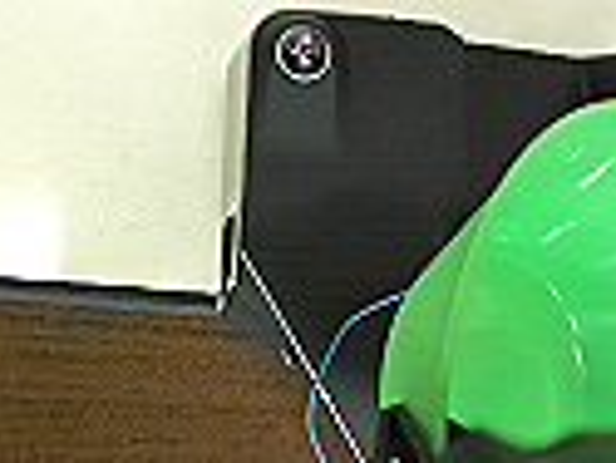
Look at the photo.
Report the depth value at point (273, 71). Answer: 43.4 cm or so.
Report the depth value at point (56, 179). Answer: 69.5 cm or so.
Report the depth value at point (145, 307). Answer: 69.9 cm or so.
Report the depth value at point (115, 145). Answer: 70.6 cm or so.
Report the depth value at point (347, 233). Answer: 41.7 cm or so.
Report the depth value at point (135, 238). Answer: 70.5 cm or so.
